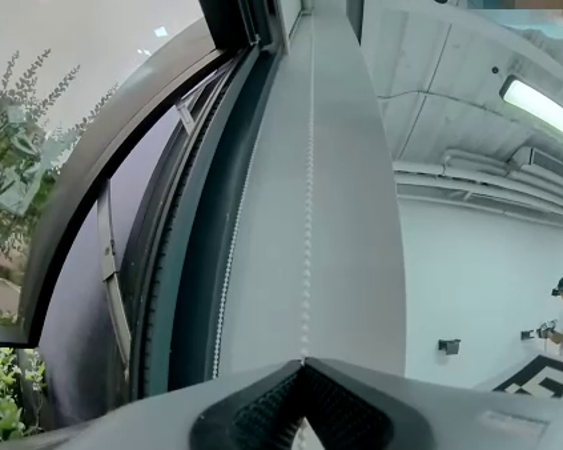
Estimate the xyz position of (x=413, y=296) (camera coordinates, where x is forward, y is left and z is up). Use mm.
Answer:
(1427, -1127, -570)

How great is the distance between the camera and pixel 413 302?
140.2 cm

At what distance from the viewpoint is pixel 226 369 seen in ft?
0.667

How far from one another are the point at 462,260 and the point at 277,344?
84.91 inches

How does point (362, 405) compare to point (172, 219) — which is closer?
point (362, 405)

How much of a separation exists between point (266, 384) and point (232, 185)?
248 millimetres

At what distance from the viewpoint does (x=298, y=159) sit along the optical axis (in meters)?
0.322

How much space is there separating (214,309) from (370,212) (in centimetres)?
23.6

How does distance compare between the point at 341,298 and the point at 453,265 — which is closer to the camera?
the point at 341,298

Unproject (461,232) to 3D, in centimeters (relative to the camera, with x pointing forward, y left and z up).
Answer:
(160.1, -179.5, 0.8)

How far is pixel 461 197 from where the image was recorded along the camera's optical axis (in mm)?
1673

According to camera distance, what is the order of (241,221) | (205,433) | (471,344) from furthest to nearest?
(471,344) > (241,221) > (205,433)

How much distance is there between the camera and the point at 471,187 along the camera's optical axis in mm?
1458

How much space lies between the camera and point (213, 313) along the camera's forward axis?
0.682 feet

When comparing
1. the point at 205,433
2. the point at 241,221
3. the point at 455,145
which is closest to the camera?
the point at 205,433

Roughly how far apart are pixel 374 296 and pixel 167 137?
438 millimetres

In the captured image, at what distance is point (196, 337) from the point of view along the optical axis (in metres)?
0.194

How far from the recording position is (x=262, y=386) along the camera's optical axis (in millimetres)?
69

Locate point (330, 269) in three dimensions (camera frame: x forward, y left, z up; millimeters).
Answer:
(237, -61, -54)

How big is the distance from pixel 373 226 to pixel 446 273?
1.880 m

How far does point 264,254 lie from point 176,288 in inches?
4.54

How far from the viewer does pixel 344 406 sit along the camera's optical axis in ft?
0.193

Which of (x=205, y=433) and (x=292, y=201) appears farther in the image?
(x=292, y=201)
